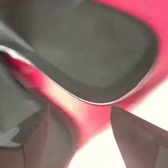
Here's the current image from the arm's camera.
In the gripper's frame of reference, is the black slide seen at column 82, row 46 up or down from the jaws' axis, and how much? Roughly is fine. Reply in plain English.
In the tool frame, the up-or-down offset from the tool line to the black slide seen at column 82, row 46 is 3 centimeters up.

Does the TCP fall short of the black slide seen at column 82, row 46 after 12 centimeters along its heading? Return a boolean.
False

